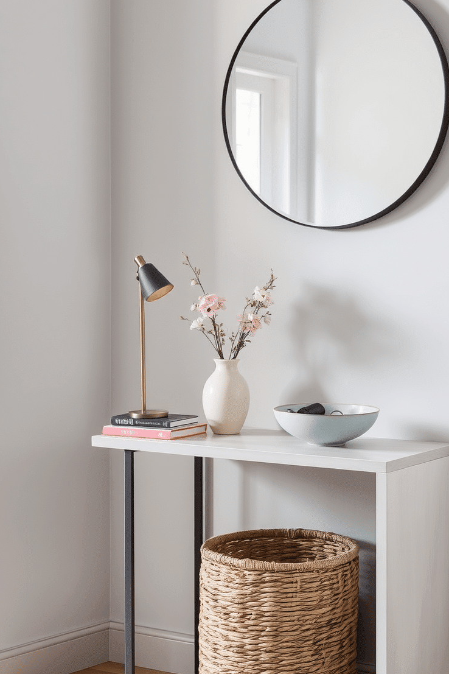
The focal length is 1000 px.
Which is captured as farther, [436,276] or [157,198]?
[157,198]

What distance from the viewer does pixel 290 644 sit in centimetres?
227

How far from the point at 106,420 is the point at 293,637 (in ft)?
3.32

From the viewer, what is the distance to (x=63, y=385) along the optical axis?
2.87m

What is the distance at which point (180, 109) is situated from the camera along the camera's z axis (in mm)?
2865

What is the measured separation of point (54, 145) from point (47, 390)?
0.69 meters

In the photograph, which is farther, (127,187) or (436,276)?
(127,187)

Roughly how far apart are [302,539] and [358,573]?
0.65ft

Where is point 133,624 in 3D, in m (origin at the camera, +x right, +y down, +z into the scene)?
(-0.22, 0.70, 2.44)

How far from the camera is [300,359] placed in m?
2.66

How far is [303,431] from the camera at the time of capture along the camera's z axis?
2268 mm

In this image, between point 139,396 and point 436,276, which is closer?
point 436,276

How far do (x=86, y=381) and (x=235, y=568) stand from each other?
870 millimetres

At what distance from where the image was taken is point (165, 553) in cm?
291

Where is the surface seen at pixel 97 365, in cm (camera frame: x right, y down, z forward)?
(-38, 9, 298)

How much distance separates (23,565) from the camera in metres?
2.75

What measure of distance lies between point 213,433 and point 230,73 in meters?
0.99

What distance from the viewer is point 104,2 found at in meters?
2.98

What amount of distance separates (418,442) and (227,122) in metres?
1.02

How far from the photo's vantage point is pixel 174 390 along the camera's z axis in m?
2.89

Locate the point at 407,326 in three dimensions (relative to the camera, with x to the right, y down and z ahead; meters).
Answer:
(0.46, -0.03, 2.48)
